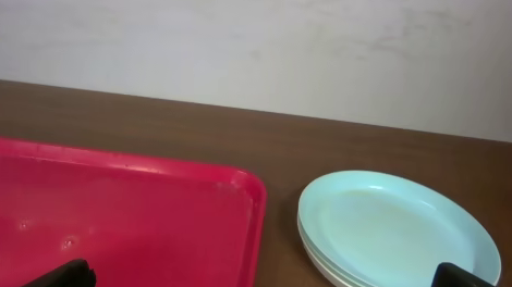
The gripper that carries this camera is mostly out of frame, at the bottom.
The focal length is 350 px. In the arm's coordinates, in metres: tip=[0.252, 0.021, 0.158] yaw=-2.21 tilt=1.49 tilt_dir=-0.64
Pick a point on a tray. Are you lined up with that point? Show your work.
Tray: at (27, 206)
Going straight down, the gripper lands: below the image
Error right in the image ≈ -0.228 m
Error up in the image ≈ 0.217 m
Image right, in the arm's axes = (cos(yaw), sin(yaw)) = (cos(-2.21), sin(-2.21)) = (-0.597, -0.803)
Image up, in the arm's axes = (-sin(yaw), cos(yaw)) = (0.803, -0.597)
Move = error right × image right + error up × image up = -0.228 × (-0.597, -0.803) + 0.217 × (0.803, -0.597) = (0.310, 0.054) m
New position = tip + move = (0.252, 0.021) + (0.310, 0.054) = (0.562, 0.075) m
Distance to move = √(0.310² + 0.054²) = 0.315 m
Lined up (within 0.02 m)? 0.315 ≥ 0.02, so no
